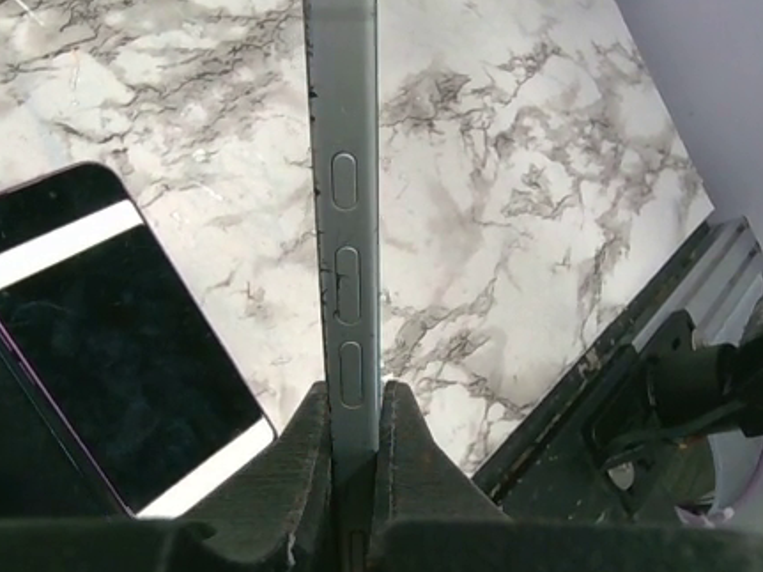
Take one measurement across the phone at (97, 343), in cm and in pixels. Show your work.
Real size: about 7.0 cm
Edges: (35, 384), (186, 287)
Size in the image = sqrt((186 - 35)^2 + (384 - 287)^2) = 179 px
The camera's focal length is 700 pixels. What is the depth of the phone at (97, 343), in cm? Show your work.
Depth = focal length * real size / size in the image = 700 * 7.0 / 179 = 27.4 cm
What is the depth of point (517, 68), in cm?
53.0
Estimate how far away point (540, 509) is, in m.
0.417
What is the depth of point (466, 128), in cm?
46.6
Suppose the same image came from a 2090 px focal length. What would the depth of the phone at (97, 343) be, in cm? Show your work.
Depth = focal length * real size / size in the image = 2090 * 7.0 / 179 = 81.7 cm
